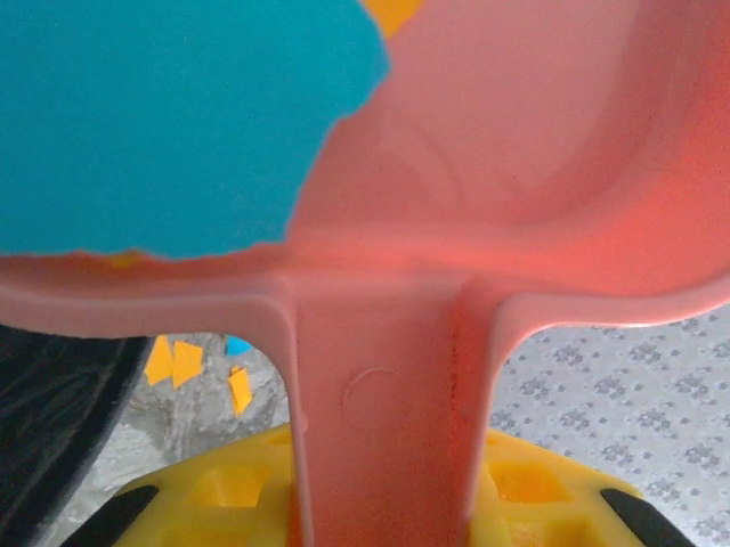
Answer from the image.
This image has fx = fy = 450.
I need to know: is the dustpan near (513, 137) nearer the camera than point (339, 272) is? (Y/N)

N.

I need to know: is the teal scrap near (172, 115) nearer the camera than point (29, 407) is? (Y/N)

Y.

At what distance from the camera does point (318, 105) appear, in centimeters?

Close to 8.3 centimeters.

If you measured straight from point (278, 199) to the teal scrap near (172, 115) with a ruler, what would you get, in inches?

It's about 0.9 inches.

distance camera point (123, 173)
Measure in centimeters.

Around 7.9 centimeters.

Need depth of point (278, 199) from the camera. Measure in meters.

Maybe 0.085 meters.

